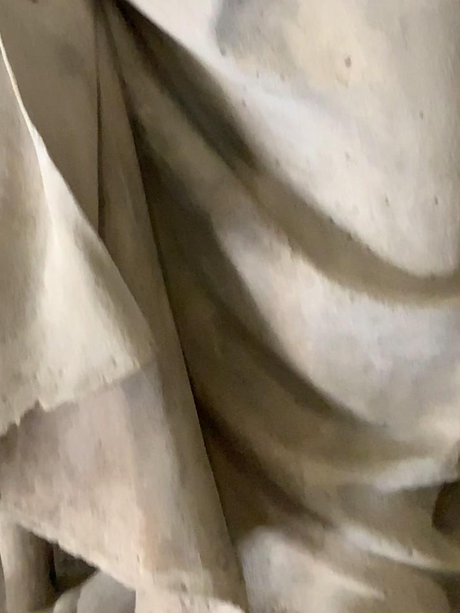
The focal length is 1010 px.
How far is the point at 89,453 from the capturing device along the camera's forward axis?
1158 millimetres

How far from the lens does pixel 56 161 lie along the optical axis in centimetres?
107

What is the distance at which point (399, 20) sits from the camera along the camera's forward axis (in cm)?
101

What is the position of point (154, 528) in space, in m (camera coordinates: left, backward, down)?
(0.08, -1.12, 0.24)

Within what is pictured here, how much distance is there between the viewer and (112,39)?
3.82ft

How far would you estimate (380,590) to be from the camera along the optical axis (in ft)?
4.11

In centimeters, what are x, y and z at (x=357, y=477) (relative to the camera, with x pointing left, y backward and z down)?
(-15, -126, 21)

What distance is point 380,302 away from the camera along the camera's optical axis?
1140 millimetres

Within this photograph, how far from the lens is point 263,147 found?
116 cm

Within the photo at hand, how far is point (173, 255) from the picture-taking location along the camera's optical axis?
4.13ft

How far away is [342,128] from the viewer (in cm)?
108

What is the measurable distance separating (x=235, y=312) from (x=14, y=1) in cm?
45

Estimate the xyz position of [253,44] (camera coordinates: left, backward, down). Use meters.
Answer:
(-0.03, -1.06, -0.28)

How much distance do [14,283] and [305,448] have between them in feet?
1.39
